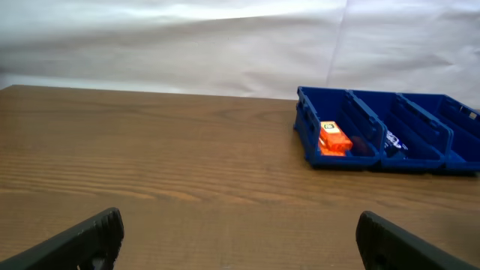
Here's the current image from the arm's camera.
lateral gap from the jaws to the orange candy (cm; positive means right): 14.1
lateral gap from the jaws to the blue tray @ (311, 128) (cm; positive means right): 10.6
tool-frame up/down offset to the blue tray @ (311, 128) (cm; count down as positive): 9.3
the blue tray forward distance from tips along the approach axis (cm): 29.6
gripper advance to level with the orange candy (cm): 27.9
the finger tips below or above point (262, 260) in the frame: above
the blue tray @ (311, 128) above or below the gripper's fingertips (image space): above
